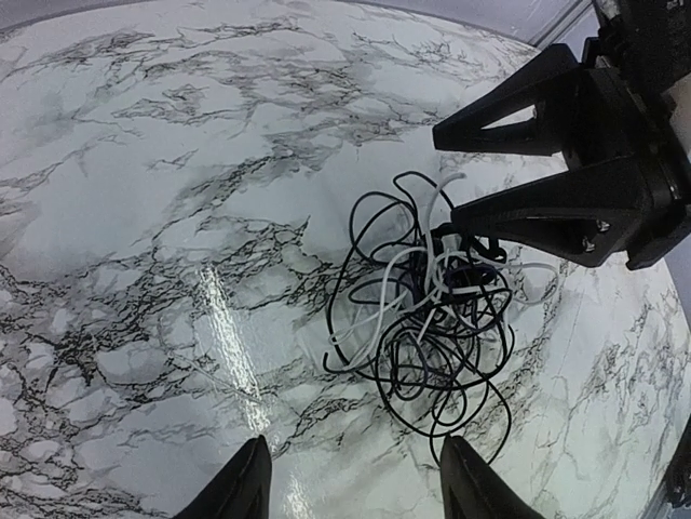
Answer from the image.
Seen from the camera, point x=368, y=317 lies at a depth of 22.7 cm.
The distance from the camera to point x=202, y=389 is 17.5 cm.
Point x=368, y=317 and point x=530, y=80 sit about 16.2 cm from each other.
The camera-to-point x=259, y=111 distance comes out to 25.2 cm.
